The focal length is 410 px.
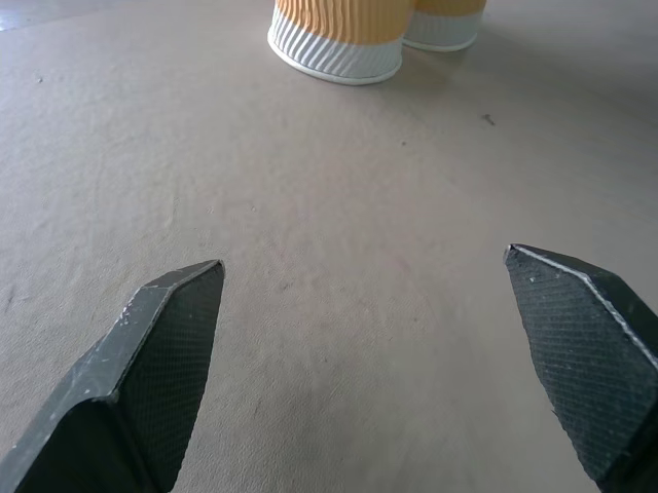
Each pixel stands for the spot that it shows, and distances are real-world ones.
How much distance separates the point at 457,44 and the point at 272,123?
0.14 m

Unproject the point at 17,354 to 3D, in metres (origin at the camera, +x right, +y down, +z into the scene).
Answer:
(-0.083, 0.028, 0.107)

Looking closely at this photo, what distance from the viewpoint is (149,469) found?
0.06 metres

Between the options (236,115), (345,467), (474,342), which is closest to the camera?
(345,467)

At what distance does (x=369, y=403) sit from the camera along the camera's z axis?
0.11 metres

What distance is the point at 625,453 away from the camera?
0.06m

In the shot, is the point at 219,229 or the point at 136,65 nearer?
the point at 219,229

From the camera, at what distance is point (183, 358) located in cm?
7.6

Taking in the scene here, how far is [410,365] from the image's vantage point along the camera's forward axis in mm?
122

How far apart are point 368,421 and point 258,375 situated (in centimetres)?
3.3

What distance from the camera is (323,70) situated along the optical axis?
0.20 meters

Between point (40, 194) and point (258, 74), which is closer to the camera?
point (40, 194)

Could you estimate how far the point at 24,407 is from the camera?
10.0 centimetres

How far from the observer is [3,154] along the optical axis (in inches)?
5.91

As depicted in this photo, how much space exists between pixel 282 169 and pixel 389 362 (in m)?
0.09

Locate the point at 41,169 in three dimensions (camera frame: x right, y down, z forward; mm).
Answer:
(-106, -30, 148)

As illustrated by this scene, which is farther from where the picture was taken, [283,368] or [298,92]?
[298,92]

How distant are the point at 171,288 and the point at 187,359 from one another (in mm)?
15

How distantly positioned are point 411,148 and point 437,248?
0.06m

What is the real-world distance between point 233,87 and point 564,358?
0.18m

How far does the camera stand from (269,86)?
0.655 feet

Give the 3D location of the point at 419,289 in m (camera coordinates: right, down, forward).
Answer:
(0.032, 0.013, 0.139)

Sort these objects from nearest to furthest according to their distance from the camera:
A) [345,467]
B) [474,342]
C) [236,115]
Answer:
[345,467]
[474,342]
[236,115]
